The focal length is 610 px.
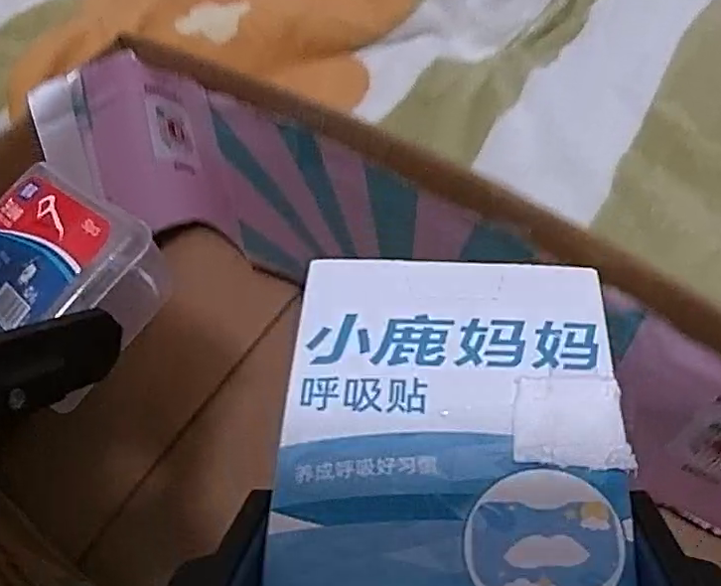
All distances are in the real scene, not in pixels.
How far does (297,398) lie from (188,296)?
158 millimetres

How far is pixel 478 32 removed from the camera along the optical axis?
14.95 inches

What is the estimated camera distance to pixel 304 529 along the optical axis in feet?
0.330

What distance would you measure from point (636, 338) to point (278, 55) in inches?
11.97

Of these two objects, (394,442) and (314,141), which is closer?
(394,442)

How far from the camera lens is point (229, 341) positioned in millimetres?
246

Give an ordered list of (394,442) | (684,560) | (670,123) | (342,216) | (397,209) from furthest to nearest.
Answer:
(670,123)
(342,216)
(397,209)
(394,442)
(684,560)

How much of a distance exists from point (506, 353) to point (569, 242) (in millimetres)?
34

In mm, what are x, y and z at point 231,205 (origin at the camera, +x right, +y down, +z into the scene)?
(-52, -36, 241)

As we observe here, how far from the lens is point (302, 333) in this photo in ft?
0.415

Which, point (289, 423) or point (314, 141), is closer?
point (289, 423)

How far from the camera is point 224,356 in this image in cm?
24.3

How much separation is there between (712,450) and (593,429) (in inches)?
2.45

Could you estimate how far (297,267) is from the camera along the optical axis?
0.240 m

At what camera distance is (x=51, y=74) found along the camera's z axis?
1.026ft

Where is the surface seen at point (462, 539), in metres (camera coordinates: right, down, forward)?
(0.016, 0.041, 0.096)

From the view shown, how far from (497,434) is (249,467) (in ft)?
0.438

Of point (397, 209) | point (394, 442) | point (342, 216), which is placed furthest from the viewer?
point (342, 216)

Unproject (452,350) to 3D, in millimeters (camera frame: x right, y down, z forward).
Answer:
(18, 11, 119)

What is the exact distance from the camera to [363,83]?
0.354 meters

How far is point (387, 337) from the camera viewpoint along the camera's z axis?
123mm

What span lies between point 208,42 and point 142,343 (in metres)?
0.202

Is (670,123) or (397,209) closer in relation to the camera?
(397,209)
